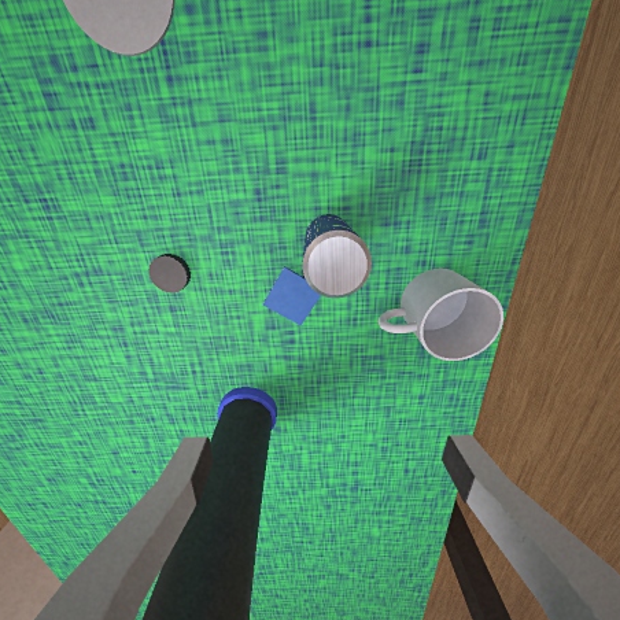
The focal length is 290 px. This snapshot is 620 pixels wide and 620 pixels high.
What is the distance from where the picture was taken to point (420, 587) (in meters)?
0.659

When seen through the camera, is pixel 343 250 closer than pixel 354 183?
Yes

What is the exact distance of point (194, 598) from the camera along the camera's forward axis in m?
0.188

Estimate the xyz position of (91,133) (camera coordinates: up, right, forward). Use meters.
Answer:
(0.179, -0.225, 0.307)

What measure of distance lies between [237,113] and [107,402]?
44.2 cm

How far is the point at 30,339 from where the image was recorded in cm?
39.9

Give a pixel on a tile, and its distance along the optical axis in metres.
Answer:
(291, 296), 0.370 metres

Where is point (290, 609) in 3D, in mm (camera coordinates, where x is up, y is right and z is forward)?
(-777, -53, 705)

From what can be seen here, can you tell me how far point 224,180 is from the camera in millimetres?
324

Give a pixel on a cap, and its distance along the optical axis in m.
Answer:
(169, 273), 0.349 m

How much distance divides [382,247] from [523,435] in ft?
5.758

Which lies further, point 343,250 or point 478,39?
point 478,39

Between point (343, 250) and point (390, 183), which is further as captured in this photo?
point (390, 183)

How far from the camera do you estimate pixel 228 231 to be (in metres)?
0.344

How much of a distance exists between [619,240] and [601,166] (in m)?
0.305

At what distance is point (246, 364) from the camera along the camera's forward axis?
0.415 m

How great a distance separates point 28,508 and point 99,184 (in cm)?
66.1

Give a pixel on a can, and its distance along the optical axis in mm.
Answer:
(335,257), 221 mm

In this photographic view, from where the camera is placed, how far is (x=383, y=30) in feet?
0.915

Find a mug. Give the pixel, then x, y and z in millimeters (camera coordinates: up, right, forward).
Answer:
(450, 318), at (-13, 183, 384)

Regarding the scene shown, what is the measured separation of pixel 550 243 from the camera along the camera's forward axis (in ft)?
3.780
